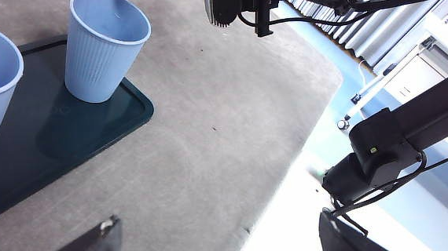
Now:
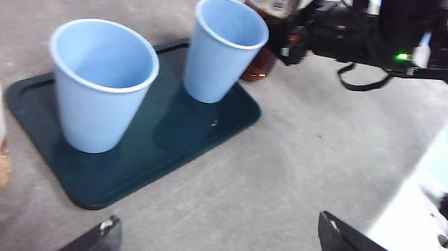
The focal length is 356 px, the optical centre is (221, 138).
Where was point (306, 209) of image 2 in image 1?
[205, 200]
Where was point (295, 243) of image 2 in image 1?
[194, 235]
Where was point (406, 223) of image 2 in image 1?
[296, 202]
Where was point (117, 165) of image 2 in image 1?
out of view
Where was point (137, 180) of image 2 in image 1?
[14, 193]
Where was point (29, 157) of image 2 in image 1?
out of view
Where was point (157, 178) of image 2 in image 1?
[39, 188]
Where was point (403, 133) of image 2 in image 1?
[290, 120]
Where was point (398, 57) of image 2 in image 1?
moved
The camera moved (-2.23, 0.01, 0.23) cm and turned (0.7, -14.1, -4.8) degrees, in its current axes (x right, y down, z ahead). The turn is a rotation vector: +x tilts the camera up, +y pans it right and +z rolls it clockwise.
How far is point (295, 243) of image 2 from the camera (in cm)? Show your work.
Same point in image 1: (194, 235)
Lens distortion: small
Without the rotation = (194, 235) rotated by (-0.7, 14.1, 4.8) degrees = (274, 242)
Disparity in x = 274 - 295 = -21 px
Pixels from centre = 274 - 221 = 53 px
Depth = (focal length * move right - pixels from centre * move ahead) / disparity = (356 * (-2.23) - 53 * 0.23) / (-21) = (-793.88 - 12.19) / (-21) = -806.07 / (-21) = 38.4 cm
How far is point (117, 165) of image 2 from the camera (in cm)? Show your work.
Same point in image 1: out of view, so can't triangulate
Depth: about 36.1 cm
